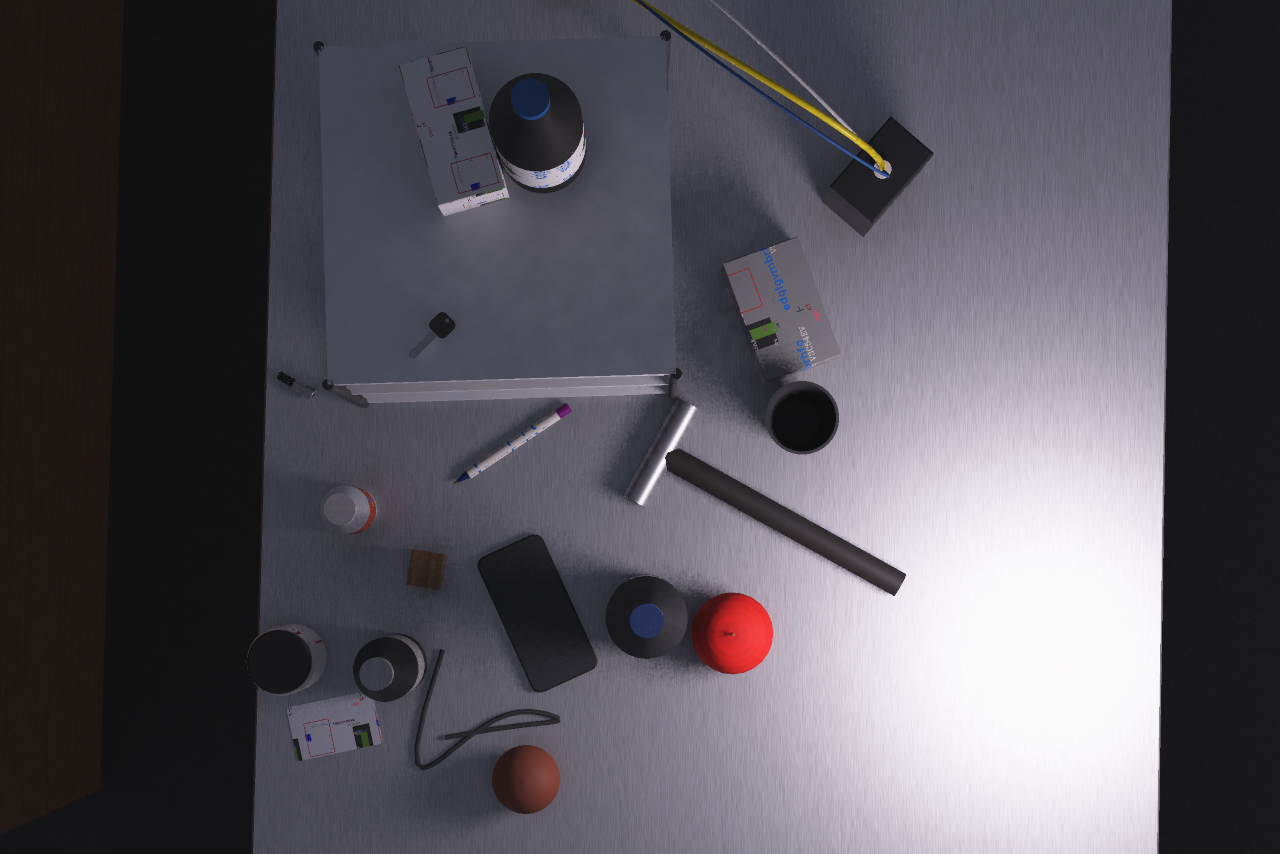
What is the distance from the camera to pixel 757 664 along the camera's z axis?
9.283 ft

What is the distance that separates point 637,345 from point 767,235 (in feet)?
1.263

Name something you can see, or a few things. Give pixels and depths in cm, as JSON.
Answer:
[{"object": "phone", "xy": [537, 613], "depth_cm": 286.9}, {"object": "card", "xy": [334, 726], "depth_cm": 287.2}]

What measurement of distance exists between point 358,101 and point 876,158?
49.3 centimetres

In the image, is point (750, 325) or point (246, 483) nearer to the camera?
point (750, 325)

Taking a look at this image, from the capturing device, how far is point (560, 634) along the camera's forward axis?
286.8 cm

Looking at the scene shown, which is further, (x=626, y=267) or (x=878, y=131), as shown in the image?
(x=878, y=131)

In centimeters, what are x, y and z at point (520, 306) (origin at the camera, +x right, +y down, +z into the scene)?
(-10.5, -10.5, 255.1)

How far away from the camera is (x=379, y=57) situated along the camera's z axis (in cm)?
256.0

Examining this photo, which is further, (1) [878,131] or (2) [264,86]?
(2) [264,86]

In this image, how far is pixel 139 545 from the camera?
3.759 metres

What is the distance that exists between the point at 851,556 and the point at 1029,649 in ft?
0.660

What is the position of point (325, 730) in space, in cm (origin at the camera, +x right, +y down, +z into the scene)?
(-31.0, 29.9, 287.2)

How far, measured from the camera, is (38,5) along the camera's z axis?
3263mm

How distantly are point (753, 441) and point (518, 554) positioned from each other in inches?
10.14

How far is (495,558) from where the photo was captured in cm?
287.1

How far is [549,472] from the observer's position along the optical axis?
9.458 feet

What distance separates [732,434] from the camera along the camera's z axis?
2884 mm
